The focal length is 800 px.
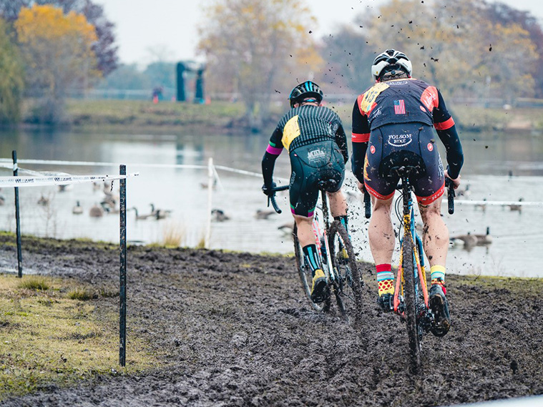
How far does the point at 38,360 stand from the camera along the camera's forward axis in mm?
5867

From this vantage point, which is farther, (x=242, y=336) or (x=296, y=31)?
(x=296, y=31)

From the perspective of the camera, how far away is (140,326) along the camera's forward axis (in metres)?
7.21

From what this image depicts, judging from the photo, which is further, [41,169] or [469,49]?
[469,49]

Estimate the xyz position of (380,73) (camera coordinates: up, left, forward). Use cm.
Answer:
(103, -86, 634)

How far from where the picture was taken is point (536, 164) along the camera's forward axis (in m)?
42.0

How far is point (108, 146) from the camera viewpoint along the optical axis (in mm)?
50916

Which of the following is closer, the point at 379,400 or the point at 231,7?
the point at 379,400

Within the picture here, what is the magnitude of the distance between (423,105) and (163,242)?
9.88 metres

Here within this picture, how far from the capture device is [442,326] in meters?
5.68

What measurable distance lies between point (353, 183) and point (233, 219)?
4249 millimetres

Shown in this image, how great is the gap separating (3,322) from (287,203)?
61.7 ft

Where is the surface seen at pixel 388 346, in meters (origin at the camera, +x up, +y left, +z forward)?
(-1.13, -0.92, 6.28)

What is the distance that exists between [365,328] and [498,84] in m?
68.1

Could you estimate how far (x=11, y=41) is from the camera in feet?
263

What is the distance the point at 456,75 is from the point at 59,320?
59743 millimetres

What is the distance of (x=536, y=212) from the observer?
78.8 ft

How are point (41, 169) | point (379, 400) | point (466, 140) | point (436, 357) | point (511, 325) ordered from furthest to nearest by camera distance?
1. point (466, 140)
2. point (41, 169)
3. point (511, 325)
4. point (436, 357)
5. point (379, 400)

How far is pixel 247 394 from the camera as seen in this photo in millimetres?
5231

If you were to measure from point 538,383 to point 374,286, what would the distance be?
4289 millimetres

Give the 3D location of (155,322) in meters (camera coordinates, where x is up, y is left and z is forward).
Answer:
(-1.10, 1.06, 7.38)

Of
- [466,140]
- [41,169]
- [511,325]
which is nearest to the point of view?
[511,325]

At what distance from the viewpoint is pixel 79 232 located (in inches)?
738
